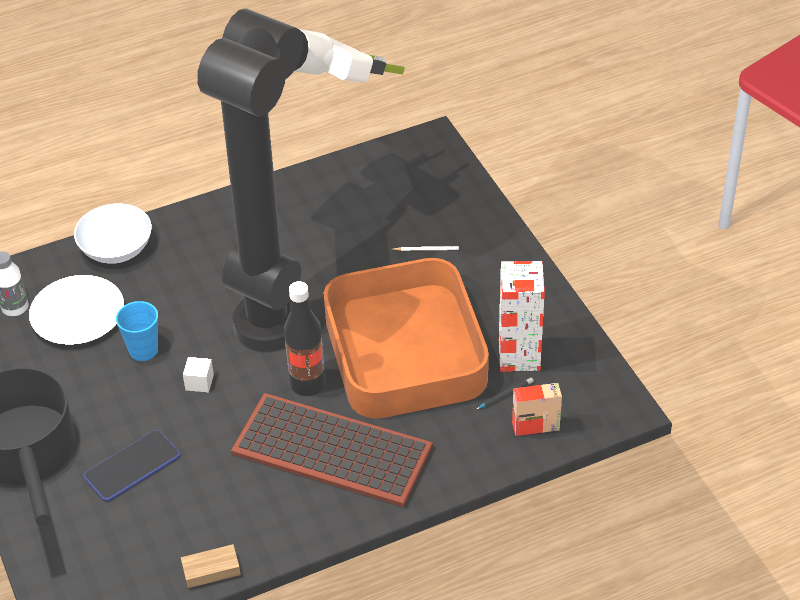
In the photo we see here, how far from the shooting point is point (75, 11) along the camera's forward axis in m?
4.725

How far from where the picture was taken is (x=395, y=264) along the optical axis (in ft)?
9.632

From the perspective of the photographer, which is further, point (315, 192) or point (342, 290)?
point (315, 192)

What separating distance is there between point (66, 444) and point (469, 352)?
69.0 centimetres

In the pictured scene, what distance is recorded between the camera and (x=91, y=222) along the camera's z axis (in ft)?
10.091

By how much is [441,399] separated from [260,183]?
0.473 meters

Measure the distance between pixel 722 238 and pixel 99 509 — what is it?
192.4cm

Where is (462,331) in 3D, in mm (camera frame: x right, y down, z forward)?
(108, 54, 2909)

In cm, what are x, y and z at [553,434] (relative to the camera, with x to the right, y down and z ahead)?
(25.1, 22.0, 275.4)

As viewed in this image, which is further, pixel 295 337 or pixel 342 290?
pixel 342 290

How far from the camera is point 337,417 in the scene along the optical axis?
2.768m

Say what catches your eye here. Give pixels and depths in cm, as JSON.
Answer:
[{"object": "box", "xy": [536, 409], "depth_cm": 271.1}, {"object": "bottle", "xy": [303, 344], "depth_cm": 272.7}]

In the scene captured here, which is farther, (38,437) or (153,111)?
(153,111)

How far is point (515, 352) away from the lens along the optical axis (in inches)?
110.74

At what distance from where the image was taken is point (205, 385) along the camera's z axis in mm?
2820

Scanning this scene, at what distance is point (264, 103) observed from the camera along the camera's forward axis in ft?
8.276

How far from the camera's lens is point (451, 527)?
3.497m

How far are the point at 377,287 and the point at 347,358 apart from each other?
0.514 feet
